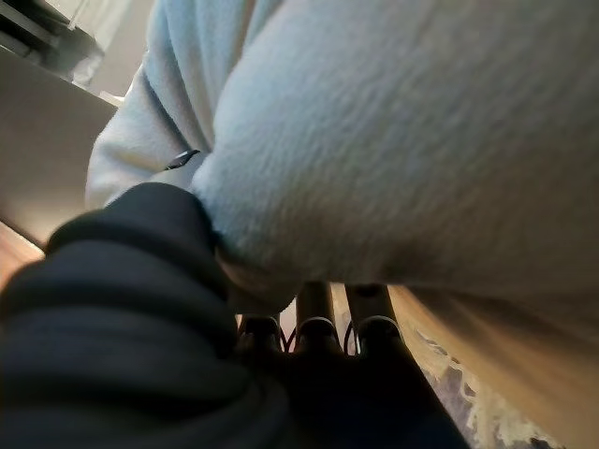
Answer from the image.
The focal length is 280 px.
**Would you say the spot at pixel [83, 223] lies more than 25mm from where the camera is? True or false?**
true

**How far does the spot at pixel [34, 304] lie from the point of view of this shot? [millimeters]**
44

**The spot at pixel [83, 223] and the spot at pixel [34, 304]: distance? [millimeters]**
15

